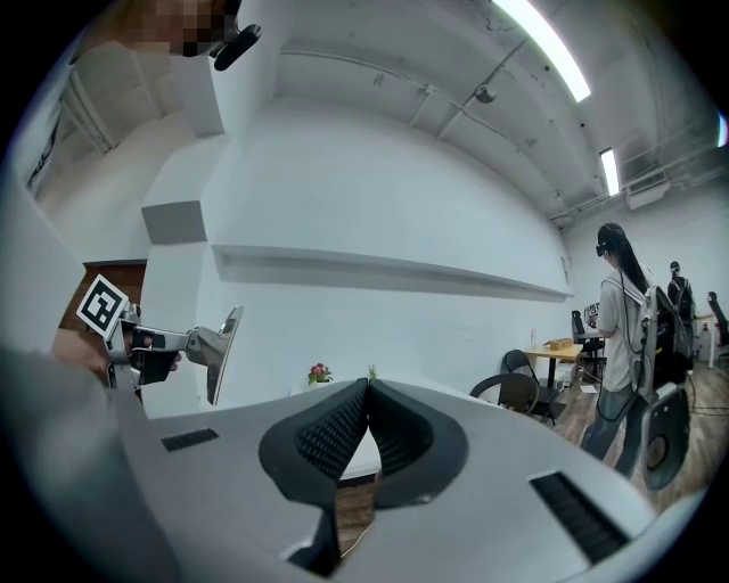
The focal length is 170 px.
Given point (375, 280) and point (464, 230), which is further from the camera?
point (464, 230)

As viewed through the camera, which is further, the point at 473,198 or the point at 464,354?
the point at 473,198

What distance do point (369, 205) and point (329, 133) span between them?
0.74 metres

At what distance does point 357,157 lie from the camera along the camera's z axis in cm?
105.2

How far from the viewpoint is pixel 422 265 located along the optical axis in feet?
3.61

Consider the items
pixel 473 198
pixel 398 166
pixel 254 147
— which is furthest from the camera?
pixel 473 198

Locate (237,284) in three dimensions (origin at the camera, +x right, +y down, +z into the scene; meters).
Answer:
(-0.730, -0.046, 0.833)

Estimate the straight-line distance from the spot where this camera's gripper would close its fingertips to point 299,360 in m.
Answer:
0.92

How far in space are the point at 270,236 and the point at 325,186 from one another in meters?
0.45

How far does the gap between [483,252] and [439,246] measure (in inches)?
20.48

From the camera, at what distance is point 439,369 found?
1.15 meters

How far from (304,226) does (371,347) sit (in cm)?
79.7

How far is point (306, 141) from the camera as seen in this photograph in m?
0.95

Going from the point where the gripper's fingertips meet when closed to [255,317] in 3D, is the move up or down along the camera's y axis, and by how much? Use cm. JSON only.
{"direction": "down", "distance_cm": 8.3}

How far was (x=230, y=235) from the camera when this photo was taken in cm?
72.2

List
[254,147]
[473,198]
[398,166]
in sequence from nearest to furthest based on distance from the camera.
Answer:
1. [254,147]
2. [398,166]
3. [473,198]

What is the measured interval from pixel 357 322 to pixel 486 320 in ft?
3.98

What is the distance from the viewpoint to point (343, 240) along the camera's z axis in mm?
903

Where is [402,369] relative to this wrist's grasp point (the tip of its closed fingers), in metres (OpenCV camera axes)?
(0.236, 0.454, 0.958)

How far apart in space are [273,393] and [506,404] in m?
1.73

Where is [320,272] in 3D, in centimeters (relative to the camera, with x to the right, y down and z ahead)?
(-27.6, -11.5, 98.5)

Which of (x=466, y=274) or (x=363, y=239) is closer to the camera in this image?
(x=363, y=239)

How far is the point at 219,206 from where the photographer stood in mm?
698

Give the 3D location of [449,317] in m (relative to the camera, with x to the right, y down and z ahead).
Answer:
(0.624, 0.190, 1.240)

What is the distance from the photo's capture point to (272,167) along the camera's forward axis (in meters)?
0.85

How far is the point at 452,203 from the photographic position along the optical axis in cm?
127.5

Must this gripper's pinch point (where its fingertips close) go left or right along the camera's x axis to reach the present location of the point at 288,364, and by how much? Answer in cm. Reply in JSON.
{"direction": "left", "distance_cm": 42.8}
